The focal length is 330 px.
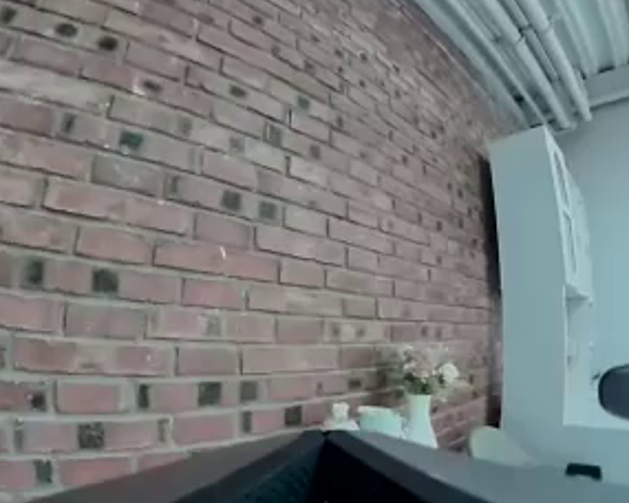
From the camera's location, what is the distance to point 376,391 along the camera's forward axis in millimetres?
767

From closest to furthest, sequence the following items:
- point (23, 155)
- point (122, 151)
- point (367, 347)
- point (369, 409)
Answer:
point (23, 155)
point (122, 151)
point (369, 409)
point (367, 347)

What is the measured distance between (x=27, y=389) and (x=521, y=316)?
1386 mm

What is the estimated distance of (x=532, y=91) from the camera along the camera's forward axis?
1.77 meters

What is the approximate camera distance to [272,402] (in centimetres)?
59.1

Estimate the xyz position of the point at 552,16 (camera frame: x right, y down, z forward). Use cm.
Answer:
(138.6, -139.0, 146.3)

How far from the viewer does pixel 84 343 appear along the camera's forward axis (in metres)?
0.42

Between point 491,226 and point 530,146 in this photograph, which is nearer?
point 530,146

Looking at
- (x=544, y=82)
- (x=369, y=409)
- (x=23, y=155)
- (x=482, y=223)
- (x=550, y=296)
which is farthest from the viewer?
(x=544, y=82)

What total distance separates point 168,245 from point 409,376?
566 millimetres

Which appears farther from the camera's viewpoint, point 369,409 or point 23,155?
point 369,409

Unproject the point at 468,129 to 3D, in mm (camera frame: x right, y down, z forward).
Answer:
(690, -553, 1365)

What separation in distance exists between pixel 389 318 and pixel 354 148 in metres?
0.45

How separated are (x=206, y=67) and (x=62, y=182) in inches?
14.01

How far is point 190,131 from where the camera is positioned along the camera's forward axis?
569mm

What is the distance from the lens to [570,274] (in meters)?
1.08

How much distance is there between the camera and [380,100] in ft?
3.14

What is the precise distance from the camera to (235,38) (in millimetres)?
653

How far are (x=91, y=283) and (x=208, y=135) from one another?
1.092 feet

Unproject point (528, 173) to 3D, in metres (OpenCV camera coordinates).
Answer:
(0.847, -0.316, 1.169)

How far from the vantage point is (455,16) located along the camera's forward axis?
1.35m

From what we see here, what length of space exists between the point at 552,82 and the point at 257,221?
226.2 centimetres
